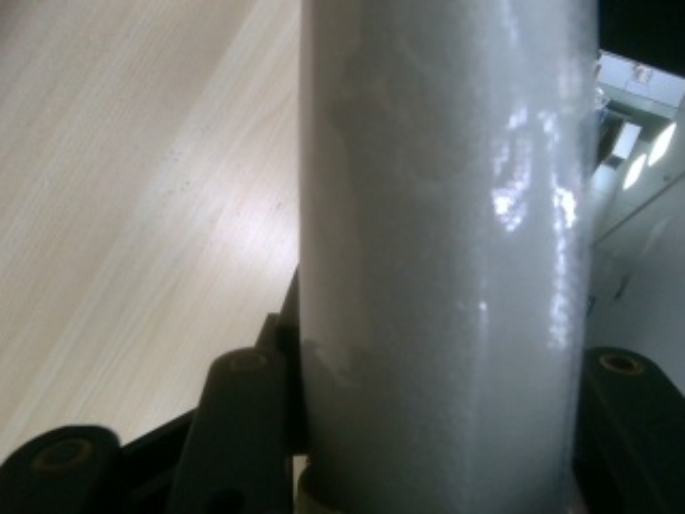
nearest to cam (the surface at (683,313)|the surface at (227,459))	The surface at (227,459).
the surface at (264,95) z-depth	29.0 centimetres.
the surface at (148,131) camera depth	22.1 centimetres.
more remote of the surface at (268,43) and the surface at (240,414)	The surface at (268,43).
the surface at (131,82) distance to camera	20.1 centimetres.
